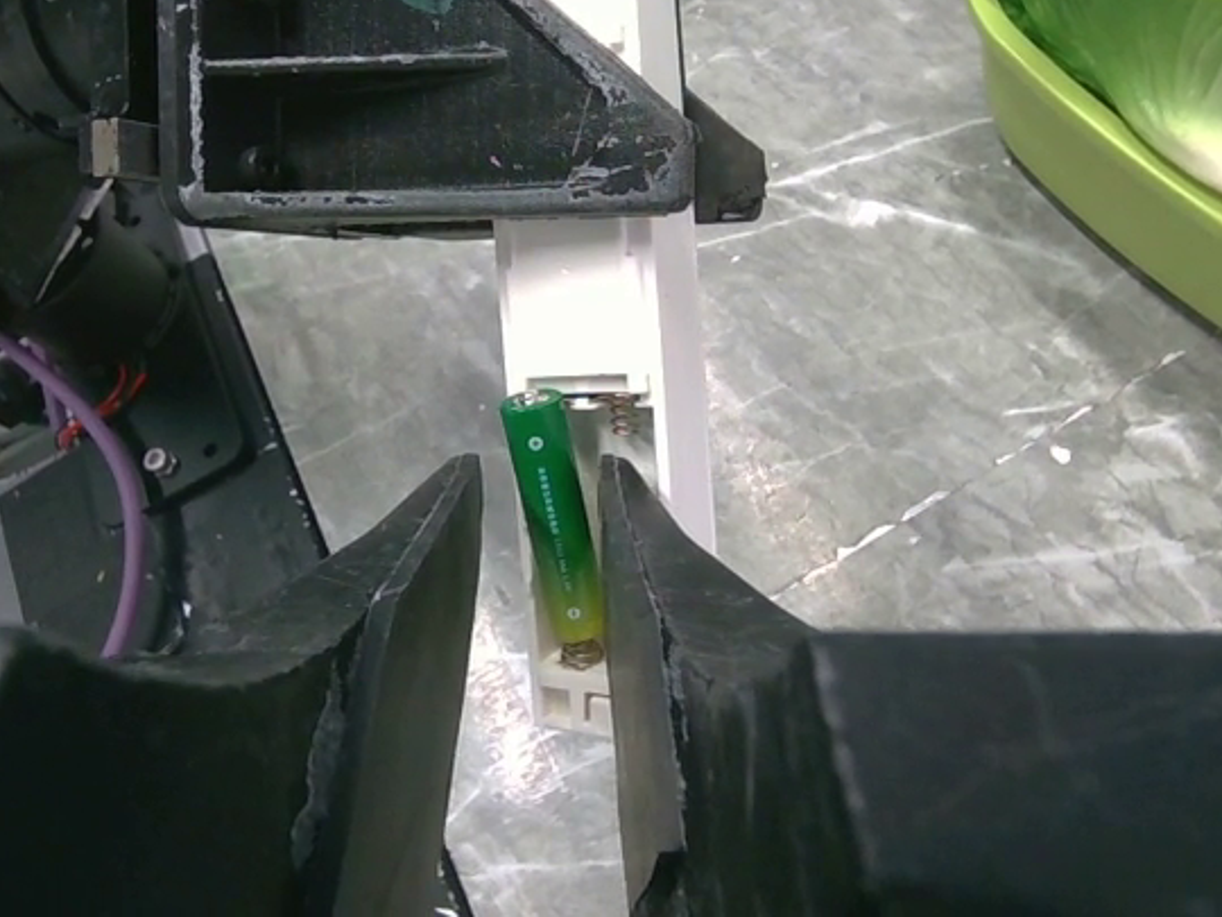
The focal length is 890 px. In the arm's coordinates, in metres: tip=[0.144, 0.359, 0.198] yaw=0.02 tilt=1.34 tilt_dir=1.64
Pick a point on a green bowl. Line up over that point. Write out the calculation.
Green bowl: pixel (1193, 238)
Going straight down, the gripper lands at: (536, 479)
Offset right in the image: about 0.178 m
Offset up in the image: about 0.114 m
Image right, in the arm's axes = (cos(yaw), sin(yaw)) = (cos(0.02), sin(0.02)) = (1.000, 0.020)
Image up, in the arm's axes = (-sin(yaw), cos(yaw)) = (-0.020, 1.000)
Move = offset right * image right + offset up * image up = 0.178 * (1.000, 0.020) + 0.114 * (-0.020, 1.000) = (0.176, 0.118) m
Goal = tip + move = (0.144, 0.359) + (0.176, 0.118) = (0.320, 0.477) m
Length of the move = sqrt(0.176^2 + 0.118^2) = 0.212 m
Lined up before moving (within 0.02 m)? 0.212 >= 0.02, so no
